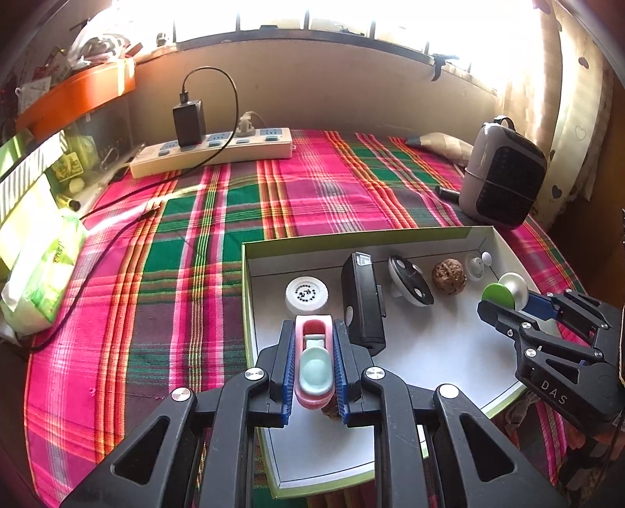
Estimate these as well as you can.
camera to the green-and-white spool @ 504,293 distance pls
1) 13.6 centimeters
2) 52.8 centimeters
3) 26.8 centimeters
1
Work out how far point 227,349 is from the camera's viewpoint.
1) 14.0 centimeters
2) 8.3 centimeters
1
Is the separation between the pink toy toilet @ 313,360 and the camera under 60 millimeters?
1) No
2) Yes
1
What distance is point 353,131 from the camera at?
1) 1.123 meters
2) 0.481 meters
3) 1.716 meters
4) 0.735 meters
2
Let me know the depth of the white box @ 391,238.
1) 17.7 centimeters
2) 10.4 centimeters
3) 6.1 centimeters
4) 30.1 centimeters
1
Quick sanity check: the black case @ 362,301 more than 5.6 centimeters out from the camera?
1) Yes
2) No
1
